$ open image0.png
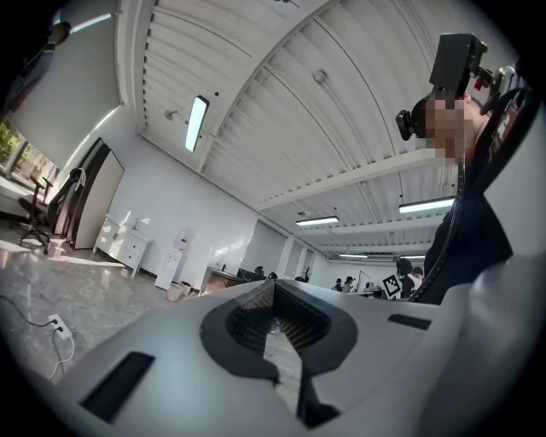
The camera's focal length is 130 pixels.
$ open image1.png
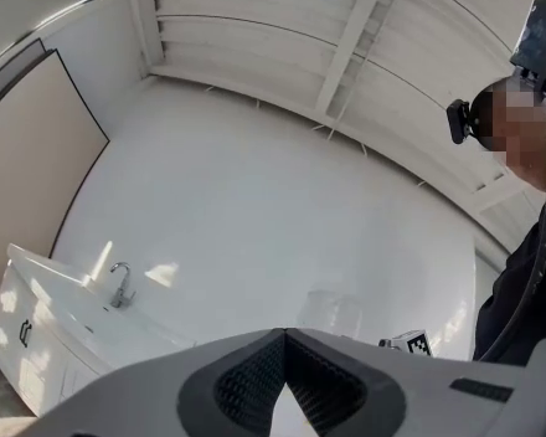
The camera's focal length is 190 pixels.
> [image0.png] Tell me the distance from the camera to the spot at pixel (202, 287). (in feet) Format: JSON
{"value_ft": 8.7}
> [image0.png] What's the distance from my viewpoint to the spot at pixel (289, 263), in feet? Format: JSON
{"value_ft": 16.2}
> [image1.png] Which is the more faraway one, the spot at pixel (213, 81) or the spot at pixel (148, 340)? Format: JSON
{"value": "spot at pixel (213, 81)"}
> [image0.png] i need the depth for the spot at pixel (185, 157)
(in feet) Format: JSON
{"value_ft": 9.1}
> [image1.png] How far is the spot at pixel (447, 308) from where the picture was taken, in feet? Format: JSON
{"value_ft": 3.7}
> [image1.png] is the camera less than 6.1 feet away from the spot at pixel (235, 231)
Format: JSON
{"value": true}
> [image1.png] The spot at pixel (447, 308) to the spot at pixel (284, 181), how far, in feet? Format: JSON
{"value_ft": 5.9}
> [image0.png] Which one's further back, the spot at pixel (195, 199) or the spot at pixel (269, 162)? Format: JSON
{"value": "spot at pixel (195, 199)"}
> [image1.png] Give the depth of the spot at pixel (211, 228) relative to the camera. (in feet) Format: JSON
{"value_ft": 3.9}
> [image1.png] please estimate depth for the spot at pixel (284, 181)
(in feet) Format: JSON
{"value_ft": 4.7}
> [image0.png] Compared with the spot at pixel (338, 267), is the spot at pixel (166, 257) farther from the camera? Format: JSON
{"value": false}
